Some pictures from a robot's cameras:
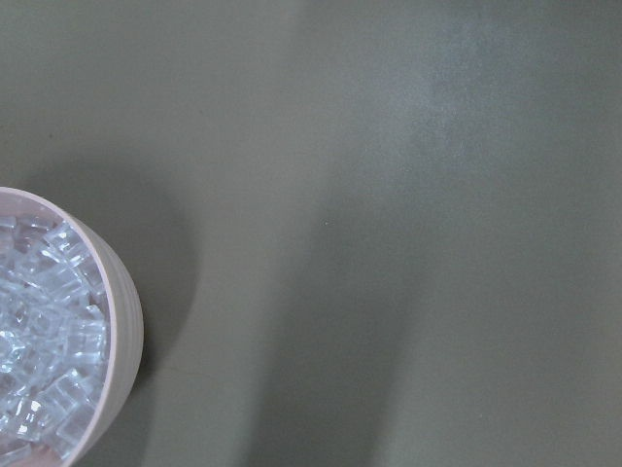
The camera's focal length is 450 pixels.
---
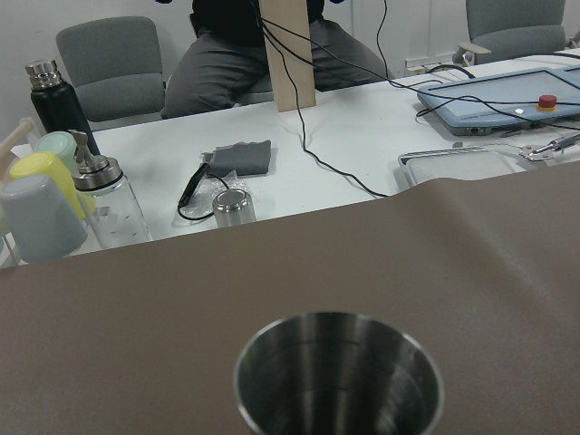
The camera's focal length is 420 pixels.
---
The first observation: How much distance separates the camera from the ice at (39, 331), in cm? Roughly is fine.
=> 31
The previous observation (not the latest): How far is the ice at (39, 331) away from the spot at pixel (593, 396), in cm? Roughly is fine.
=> 38
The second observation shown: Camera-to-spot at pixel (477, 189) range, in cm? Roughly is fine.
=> 44
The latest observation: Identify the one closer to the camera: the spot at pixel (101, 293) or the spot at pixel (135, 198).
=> spot at pixel (101, 293)
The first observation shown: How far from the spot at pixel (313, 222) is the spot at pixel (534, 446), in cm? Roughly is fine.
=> 22
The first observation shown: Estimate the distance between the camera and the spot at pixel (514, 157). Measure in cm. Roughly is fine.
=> 34
